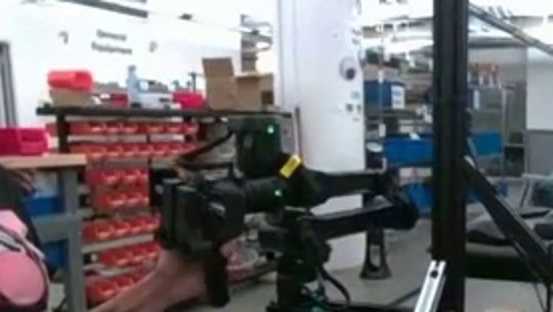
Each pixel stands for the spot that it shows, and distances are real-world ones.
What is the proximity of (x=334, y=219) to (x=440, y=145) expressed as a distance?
0.210 metres

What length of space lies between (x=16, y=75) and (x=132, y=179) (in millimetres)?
1388

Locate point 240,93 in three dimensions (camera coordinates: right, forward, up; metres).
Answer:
(-0.199, 4.384, 0.389)

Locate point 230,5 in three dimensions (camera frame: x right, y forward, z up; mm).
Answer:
(-310, 5407, 1148)

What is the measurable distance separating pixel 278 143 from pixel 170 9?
14.981ft

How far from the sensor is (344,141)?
4.926 meters

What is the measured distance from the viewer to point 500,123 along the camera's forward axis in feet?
17.523

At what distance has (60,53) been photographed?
4.870 meters

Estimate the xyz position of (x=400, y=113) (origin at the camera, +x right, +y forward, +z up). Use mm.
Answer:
(1049, 5492, 364)

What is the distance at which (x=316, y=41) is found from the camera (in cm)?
492.4

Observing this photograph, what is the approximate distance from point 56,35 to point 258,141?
4240 millimetres

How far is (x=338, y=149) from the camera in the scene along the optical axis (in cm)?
493.4

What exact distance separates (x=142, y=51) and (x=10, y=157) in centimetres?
247.5

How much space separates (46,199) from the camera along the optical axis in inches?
126.93

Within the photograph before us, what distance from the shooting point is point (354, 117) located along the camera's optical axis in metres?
4.927

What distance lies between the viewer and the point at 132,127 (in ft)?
12.467

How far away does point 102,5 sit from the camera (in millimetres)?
5077

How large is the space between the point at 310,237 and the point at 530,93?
16.467 feet
